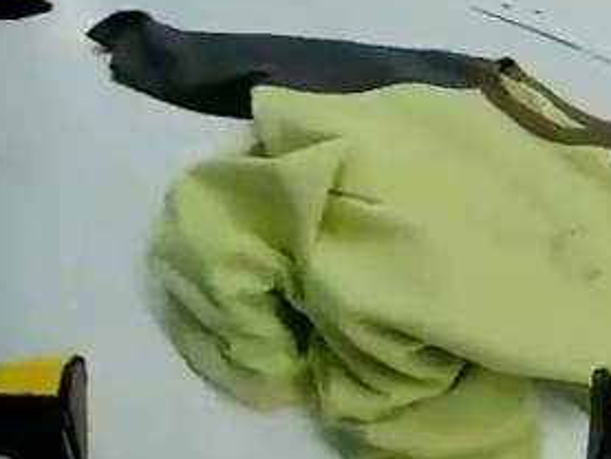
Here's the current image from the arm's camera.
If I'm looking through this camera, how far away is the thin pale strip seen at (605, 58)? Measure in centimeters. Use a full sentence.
From where the picture was taken, the thin pale strip seen at (605, 58) is about 34.3cm away.
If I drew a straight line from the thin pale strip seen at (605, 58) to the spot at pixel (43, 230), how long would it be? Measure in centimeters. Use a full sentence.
The 3D distance between the thin pale strip seen at (605, 58) and the spot at pixel (43, 230) comes to 48.1cm.
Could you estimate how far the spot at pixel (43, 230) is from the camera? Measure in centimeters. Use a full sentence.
The distance from the camera to the spot at pixel (43, 230) comes out to 27.4cm.
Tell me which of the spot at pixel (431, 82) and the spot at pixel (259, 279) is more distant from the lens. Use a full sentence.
Depth comparison of the spot at pixel (431, 82) and the spot at pixel (259, 279): the farther is the spot at pixel (431, 82).
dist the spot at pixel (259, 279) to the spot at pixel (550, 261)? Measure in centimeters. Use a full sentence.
Measured in 3D, the distance from the spot at pixel (259, 279) to the spot at pixel (550, 261) is 14.4cm.
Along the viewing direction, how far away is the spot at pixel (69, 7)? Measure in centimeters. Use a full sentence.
The image puts the spot at pixel (69, 7) at a depth of 59.0cm.
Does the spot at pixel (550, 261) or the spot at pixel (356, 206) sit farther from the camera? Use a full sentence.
As for the spot at pixel (550, 261) and the spot at pixel (356, 206), the farther away is the spot at pixel (550, 261).
